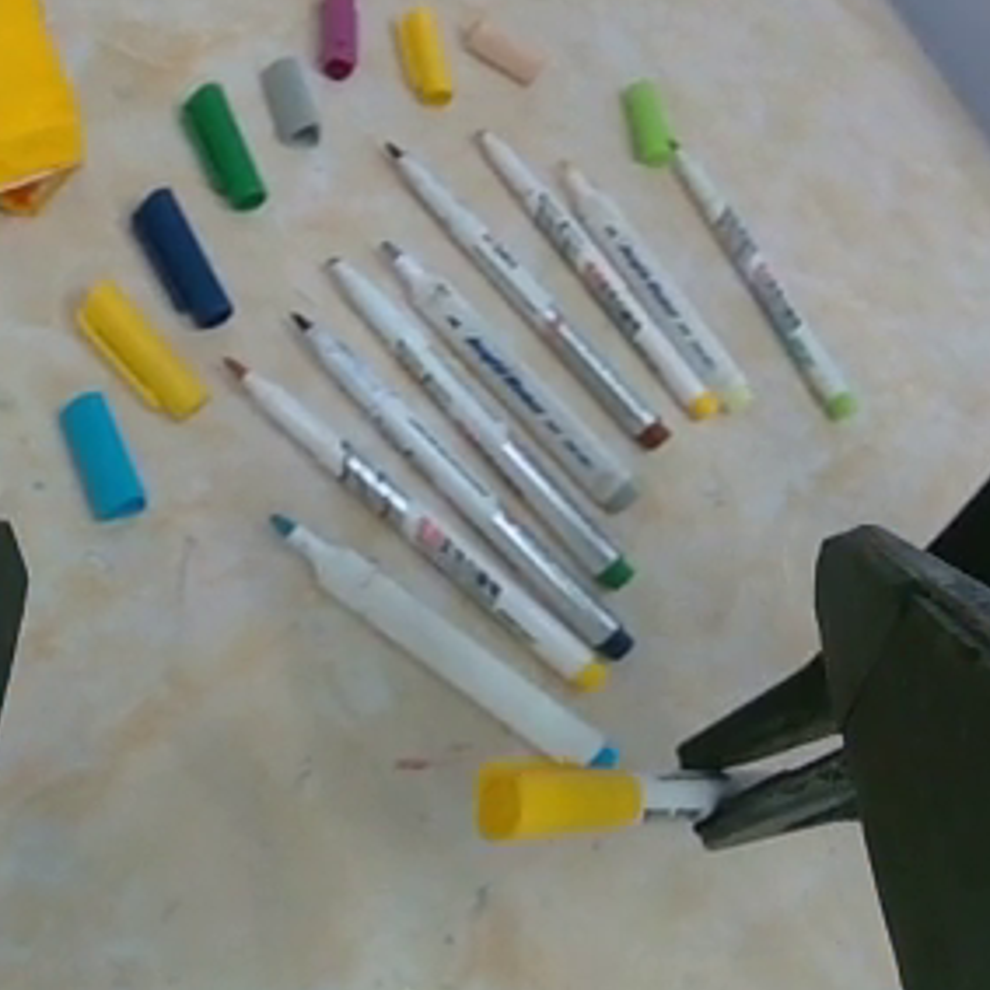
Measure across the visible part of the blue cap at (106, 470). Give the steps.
Physical span ≈ 3.2 cm
Edge pixels: (80, 395), (123, 517)
Apparent span = √((123 - 80)² + (517 - 395)²) = 129 px
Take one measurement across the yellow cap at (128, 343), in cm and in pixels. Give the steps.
Physical span ≈ 3.9 cm
Edge pixels: (87, 297), (190, 411)
Apparent span = √((190 - 87)² + (411 - 297)²) = 154 px
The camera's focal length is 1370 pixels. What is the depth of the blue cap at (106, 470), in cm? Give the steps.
Distance = focal length × physical span / apparent span = 1370 × 3.2 / 129 = 34.0 cm
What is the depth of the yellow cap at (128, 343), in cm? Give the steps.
Distance = focal length × physical span / apparent span = 1370 × 3.9 / 154 = 34.7 cm
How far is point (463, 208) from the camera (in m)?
0.458
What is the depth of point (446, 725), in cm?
35.0
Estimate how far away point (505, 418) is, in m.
0.425
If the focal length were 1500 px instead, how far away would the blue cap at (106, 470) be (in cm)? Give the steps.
Distance = focal length × physical span / apparent span = 1500 × 3.2 / 129 = 37.2 cm
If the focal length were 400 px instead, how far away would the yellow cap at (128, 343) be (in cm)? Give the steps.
Distance = focal length × physical span / apparent span = 400 × 3.9 / 154 = 10.1 cm
